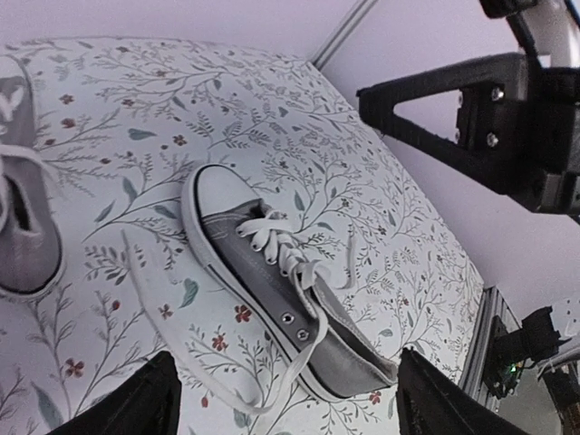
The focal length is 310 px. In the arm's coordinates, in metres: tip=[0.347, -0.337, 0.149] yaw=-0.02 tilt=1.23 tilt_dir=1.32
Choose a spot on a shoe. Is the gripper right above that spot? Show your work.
Shoe: pixel (31, 246)
Going straight down, the gripper lands at: (178, 397)
Offset right in the image ≈ -0.114 m
Offset up in the image ≈ 0.045 m
Image right, in the arm's axes = (cos(yaw), sin(yaw)) = (cos(-0.02), sin(-0.02)) = (1.000, -0.020)
Image up, in the arm's axes = (-sin(yaw), cos(yaw)) = (0.020, 1.000)
Move = offset right × image right + offset up × image up = -0.114 × (1.000, -0.020) + 0.045 × (0.020, 1.000) = (-0.113, 0.047) m
Target = tip + move = (0.347, -0.337) + (-0.113, 0.047) = (0.234, -0.290) m
Length of the move = √((-0.113)² + 0.047²) = 0.122 m
Lined up (within 0.02 m)? 0.122 ≥ 0.02, so no
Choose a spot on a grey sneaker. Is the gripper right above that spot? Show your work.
Grey sneaker: pixel (242, 240)
Going straight down, the gripper lands at: (178, 397)
Offset right in the image ≈ 0.020 m
Offset up in the image ≈ 0.121 m
Image right, in the arm's axes = (cos(yaw), sin(yaw)) = (cos(-0.02), sin(-0.02)) = (1.000, -0.020)
Image up, in the arm's axes = (-sin(yaw), cos(yaw)) = (0.020, 1.000)
Move = offset right × image right + offset up × image up = 0.020 × (1.000, -0.020) + 0.121 × (0.020, 1.000) = (0.022, 0.121) m
Target = tip + move = (0.347, -0.337) + (0.022, 0.121) = (0.369, -0.216) m
Length of the move = √(0.022² + 0.121²) = 0.123 m
Lined up (within 0.02 m)? 0.123 ≥ 0.02, so no
